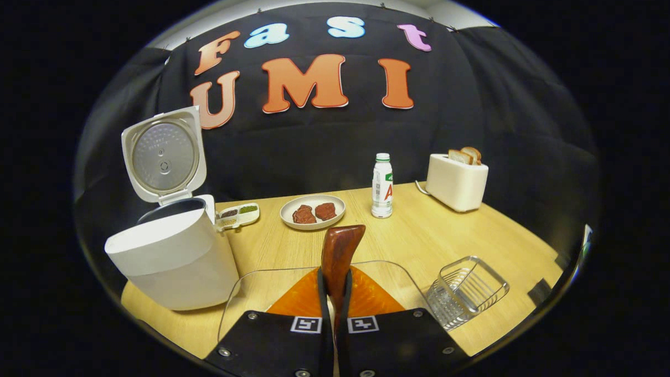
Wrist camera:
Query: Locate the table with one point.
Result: [453, 237]
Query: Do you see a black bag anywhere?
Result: no
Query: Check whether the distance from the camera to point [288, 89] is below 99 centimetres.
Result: yes
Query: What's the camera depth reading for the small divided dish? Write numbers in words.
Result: fifty-five centimetres
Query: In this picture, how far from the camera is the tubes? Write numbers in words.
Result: tubes not found
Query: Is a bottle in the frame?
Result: yes
